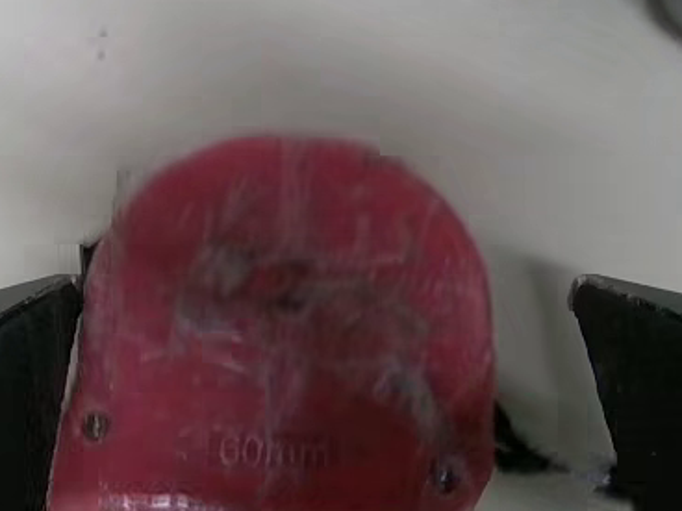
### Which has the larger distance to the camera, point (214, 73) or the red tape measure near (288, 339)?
point (214, 73)

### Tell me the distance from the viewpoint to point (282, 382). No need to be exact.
~91 millimetres

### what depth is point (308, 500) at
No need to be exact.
~87 millimetres

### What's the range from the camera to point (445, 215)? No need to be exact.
~103 millimetres

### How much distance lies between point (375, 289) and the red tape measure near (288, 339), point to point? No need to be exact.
~14 millimetres

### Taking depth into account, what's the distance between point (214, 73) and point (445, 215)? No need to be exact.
~51 millimetres

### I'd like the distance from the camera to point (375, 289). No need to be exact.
~98 millimetres

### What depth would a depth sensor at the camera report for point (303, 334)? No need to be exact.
~94 millimetres

